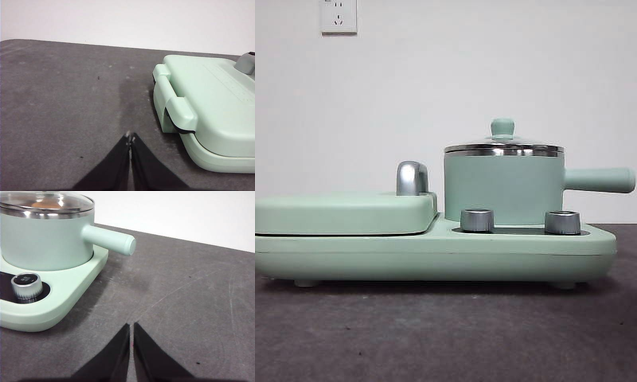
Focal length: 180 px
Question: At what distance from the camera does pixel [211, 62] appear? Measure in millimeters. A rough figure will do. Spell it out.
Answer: three hundred seventy-eight millimetres

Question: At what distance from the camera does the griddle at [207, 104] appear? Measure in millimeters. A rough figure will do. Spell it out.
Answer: two hundred thirty-six millimetres

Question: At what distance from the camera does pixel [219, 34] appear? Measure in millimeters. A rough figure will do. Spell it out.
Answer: seven hundred nine millimetres

